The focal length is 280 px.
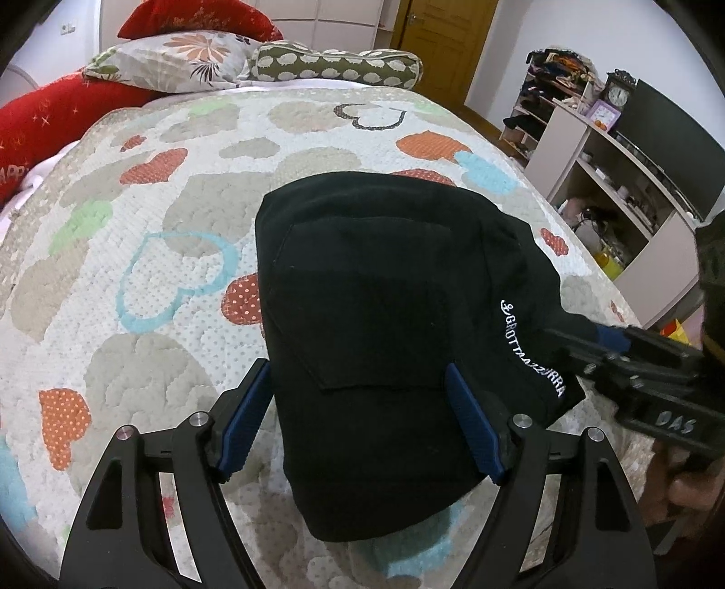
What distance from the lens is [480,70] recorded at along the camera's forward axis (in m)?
2.05

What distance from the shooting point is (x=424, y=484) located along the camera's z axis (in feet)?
0.28

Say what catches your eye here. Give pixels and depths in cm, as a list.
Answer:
- black pants [385, 281]: 12.2 cm
- quilt [159, 218]: 18.6 cm

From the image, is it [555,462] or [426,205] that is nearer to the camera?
[555,462]

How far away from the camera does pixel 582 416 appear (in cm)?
13.9

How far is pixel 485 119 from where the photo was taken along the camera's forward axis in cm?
225.4

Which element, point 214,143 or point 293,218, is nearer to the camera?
point 293,218

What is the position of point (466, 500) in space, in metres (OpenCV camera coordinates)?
(0.055, 0.103, 0.106)

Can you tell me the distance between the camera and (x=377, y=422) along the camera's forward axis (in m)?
0.10

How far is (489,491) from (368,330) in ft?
0.36

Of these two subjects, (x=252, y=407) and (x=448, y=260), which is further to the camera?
(x=448, y=260)

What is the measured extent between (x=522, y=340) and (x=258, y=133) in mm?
352

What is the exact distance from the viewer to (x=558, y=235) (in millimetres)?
270

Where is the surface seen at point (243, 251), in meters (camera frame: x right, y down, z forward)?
(-0.078, -0.031, 0.177)

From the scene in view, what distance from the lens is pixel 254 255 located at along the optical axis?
176mm

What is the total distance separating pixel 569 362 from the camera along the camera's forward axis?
4.32 inches

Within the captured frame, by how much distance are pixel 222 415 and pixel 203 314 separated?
0.09 metres

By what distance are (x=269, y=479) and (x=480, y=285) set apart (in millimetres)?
143
